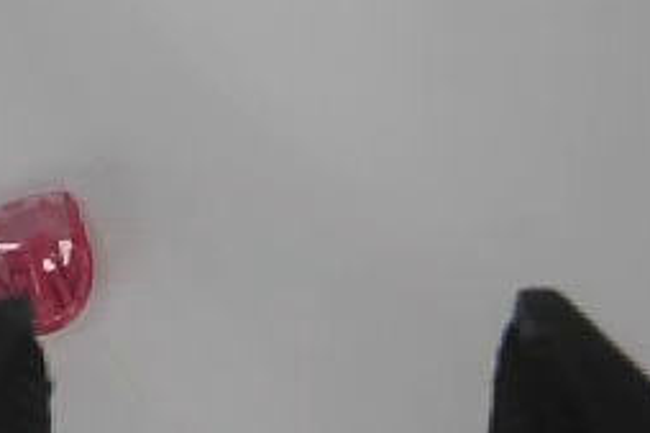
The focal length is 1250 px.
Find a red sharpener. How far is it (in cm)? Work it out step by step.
Position in the image: (29, 254)
Edge pixels: (10, 201), (54, 332)
Size in the image = √((54 − 10)² + (332 − 201)²) = 138 px
Real size ≈ 4.1 cm
Depth = focal length × real size ÷ size in the image = 1250 × 4.1 ÷ 138 = 37.1 cm
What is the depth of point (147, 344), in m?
0.40
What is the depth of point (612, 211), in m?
0.42
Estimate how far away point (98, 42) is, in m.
0.40
